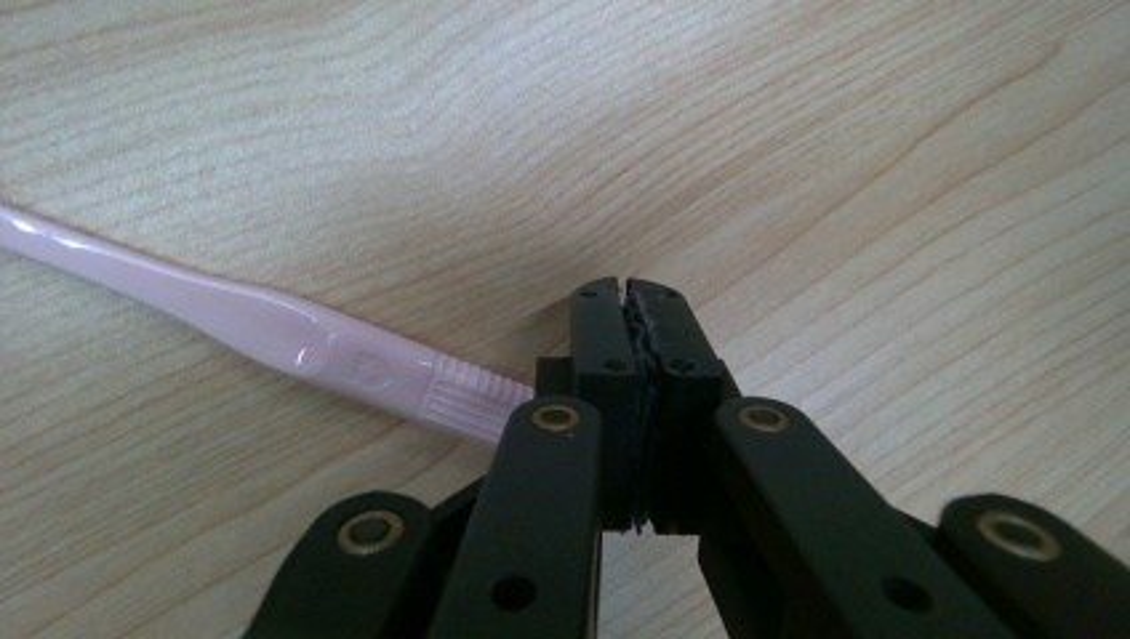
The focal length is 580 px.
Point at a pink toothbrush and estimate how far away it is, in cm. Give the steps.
Position in the image: (267, 331)
Endpoints: (245, 355), (269, 290)
Span in pixels = √((269 − 245)² + (355 − 290)²) = 69 px
True span ≈ 1.2 cm
Depth = focal length × true span / span in pixels = 580 × 1.2 / 69 = 10.1 cm
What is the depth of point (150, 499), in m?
0.09
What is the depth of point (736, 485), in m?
0.07
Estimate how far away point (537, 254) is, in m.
0.11
